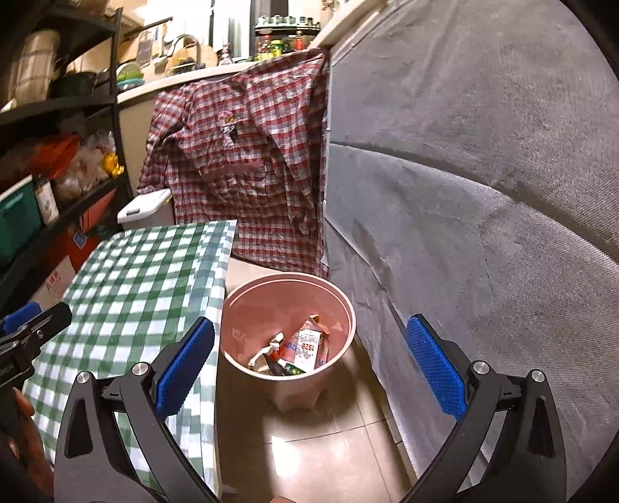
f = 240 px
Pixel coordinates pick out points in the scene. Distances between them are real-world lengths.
The straight-line distance between the point at (x=238, y=263) and the point at (x=492, y=185) is 99.7 centimetres.
The camera's distance to the grey draped sheet @ (x=484, y=232) comes out to 14.6 centimetres.
Measured from the camera, the point at (x=238, y=263) is 101.6 centimetres away.
Looking at the point at (x=409, y=156) and the red-and-white carton @ (x=308, y=346), the one further back is the red-and-white carton @ (x=308, y=346).
Going straight from the grey draped sheet @ (x=484, y=232) to the point at (x=409, y=156) covers 12.9 centimetres.
The additional distance from the camera to the point at (x=336, y=75), beyond the point at (x=395, y=337), is 10.9 centimetres.
Checking the pink bin @ (x=288, y=306) against the point at (x=229, y=120), the farther from the camera turns out to be the point at (x=229, y=120).
